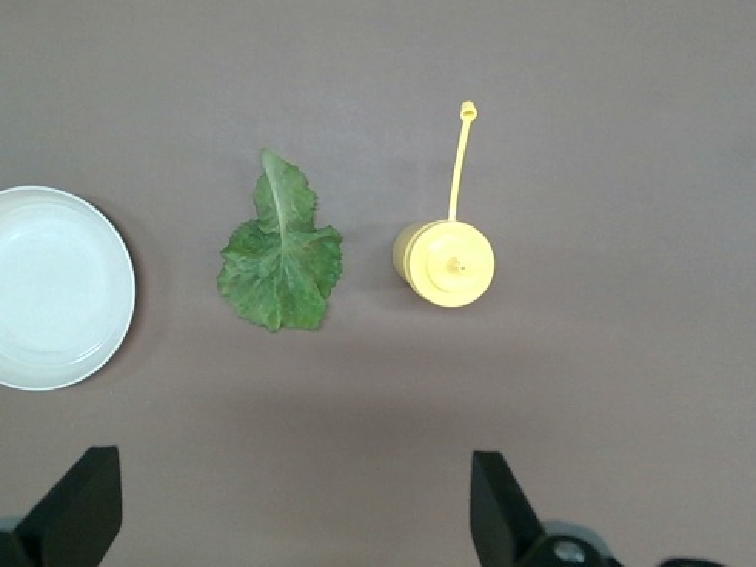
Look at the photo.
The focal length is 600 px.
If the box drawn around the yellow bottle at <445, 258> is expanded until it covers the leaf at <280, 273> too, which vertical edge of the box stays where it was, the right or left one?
right
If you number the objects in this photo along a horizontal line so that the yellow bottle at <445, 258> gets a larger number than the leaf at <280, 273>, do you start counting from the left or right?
left
